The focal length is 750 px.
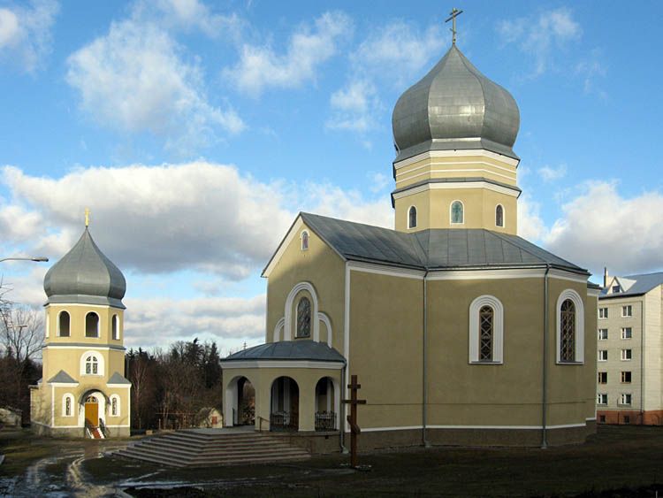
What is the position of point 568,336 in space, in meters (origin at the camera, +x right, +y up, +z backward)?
(8.82, -3.25, -27.77)

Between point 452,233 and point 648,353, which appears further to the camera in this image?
point 648,353

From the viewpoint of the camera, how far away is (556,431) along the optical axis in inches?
1049

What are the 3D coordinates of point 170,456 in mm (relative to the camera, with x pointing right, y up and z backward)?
(-4884, -6289, -22625)

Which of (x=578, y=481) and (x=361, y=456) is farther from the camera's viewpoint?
(x=361, y=456)

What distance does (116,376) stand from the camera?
127 ft

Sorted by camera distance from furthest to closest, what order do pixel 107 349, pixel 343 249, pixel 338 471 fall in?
pixel 107 349
pixel 343 249
pixel 338 471

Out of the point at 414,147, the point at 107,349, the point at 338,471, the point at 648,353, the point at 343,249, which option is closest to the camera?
the point at 338,471

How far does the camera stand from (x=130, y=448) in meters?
24.8

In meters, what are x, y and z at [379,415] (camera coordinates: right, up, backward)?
(1.67, -5.75, -25.84)

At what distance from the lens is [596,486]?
52.5 feet

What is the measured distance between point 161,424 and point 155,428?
6.06 feet

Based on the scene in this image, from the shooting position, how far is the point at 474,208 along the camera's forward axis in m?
30.2

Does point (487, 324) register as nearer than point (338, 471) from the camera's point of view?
No

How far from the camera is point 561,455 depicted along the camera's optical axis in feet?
77.3

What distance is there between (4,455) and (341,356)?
1263 centimetres

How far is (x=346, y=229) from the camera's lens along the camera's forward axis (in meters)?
28.3

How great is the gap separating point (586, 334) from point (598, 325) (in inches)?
909

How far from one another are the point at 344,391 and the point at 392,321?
3.16 metres

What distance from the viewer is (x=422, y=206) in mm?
30766

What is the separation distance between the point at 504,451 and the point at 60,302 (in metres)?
23.7

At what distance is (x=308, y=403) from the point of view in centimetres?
2434

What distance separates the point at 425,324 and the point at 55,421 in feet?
65.6
